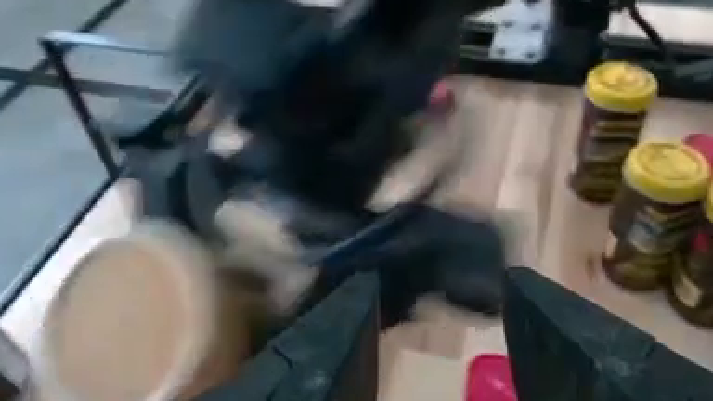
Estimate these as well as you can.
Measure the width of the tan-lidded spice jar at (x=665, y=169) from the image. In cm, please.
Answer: Just about 5.2 centimeters.
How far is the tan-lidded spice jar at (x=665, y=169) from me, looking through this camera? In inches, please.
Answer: I'd say 14.6 inches.
